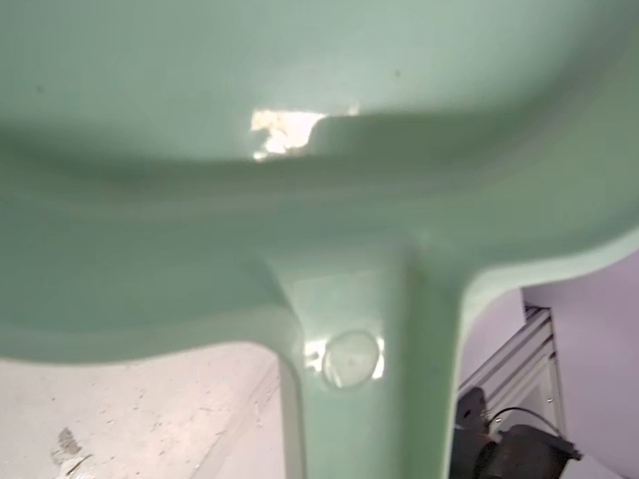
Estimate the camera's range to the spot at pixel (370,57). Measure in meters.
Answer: about 0.068 meters
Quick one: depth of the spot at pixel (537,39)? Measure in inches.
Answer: about 2.8 inches
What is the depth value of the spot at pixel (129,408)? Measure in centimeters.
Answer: about 31.7 centimeters
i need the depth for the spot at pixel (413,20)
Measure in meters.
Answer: about 0.068 meters
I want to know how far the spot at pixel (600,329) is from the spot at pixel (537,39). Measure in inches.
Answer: about 29.2 inches
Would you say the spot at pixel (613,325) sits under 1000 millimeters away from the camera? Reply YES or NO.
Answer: YES
